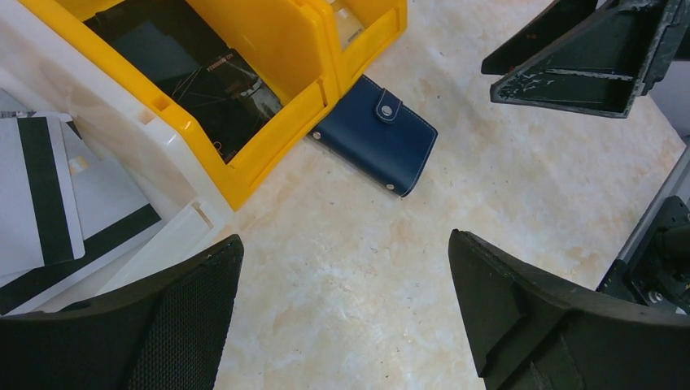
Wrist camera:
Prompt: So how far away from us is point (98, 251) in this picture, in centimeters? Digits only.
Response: 19.8

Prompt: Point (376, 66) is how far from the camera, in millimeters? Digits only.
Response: 341

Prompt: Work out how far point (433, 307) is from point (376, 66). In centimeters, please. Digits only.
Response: 22.8

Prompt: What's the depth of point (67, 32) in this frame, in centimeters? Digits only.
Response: 15.9

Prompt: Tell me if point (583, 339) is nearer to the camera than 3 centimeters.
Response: No.

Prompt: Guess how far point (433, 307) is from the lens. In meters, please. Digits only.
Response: 0.283

